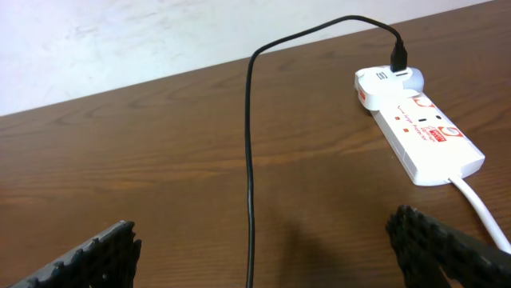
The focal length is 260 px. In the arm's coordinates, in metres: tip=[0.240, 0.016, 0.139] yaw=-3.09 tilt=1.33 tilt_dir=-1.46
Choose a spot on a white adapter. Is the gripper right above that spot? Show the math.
White adapter: at (386, 80)
Spot straight below the gripper: below the picture
Error right in the picture ≈ 0.141 m
Error up in the picture ≈ 0.230 m
Picture right, in the arm's axes = (cos(yaw), sin(yaw)) = (cos(-3.09), sin(-3.09)) = (-0.999, -0.052)
Picture up, in the arm's axes = (-sin(yaw), cos(yaw)) = (0.052, -0.999)
Move = error right * picture right + error up * picture up = 0.141 * (-0.999, -0.052) + 0.230 * (0.052, -0.999) = (-0.129, -0.237) m
New position = tip + move = (0.240, 0.016) + (-0.129, -0.237) = (0.111, -0.221) m
Distance to move = sqrt((-0.129)^2 + (-0.237)^2) = 0.270 m
Lined up (within 0.02 m)? 0.270 >= 0.02, so no
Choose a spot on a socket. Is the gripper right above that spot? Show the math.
Socket: at (422, 131)
Spot straight below the gripper: below the picture
Error right in the picture ≈ 0.158 m
Error up in the picture ≈ 0.169 m
Picture right, in the arm's axes = (cos(yaw), sin(yaw)) = (cos(-3.09), sin(-3.09)) = (-0.999, -0.052)
Picture up, in the arm's axes = (-sin(yaw), cos(yaw)) = (0.052, -0.999)
Move = error right * picture right + error up * picture up = 0.158 * (-0.999, -0.052) + 0.169 * (0.052, -0.999) = (-0.149, -0.177) m
New position = tip + move = (0.240, 0.016) + (-0.149, -0.177) = (0.091, -0.161) m
Distance to move = sqrt((-0.149)^2 + (-0.177)^2) = 0.231 m
Lined up (within 0.02 m)? 0.231 >= 0.02, so no
